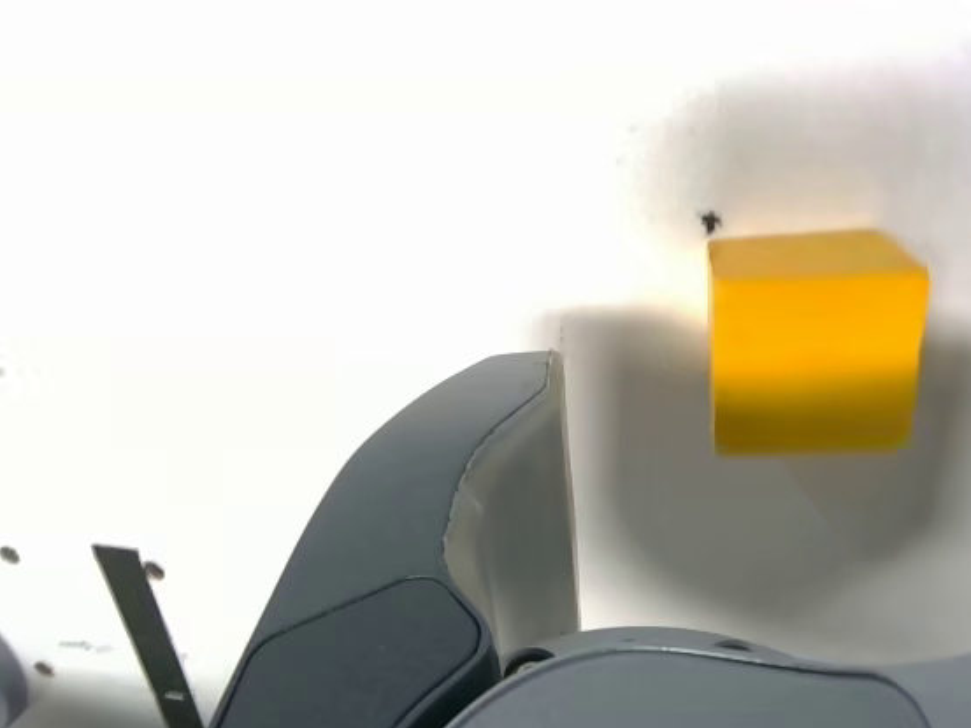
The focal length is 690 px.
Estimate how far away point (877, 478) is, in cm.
19.3
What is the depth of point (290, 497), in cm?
23.2
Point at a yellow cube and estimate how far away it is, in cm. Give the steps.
Position in the image: (819, 314)
Opposite edges: (711, 345), (920, 338)
Span in the image = √((920 - 711)² + (345 - 338)²) = 209 px
Real span ≈ 3.9 cm
Depth = focal length · real span / span in the image = 690 · 3.9 / 209 = 12.9 cm
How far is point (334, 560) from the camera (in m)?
0.08
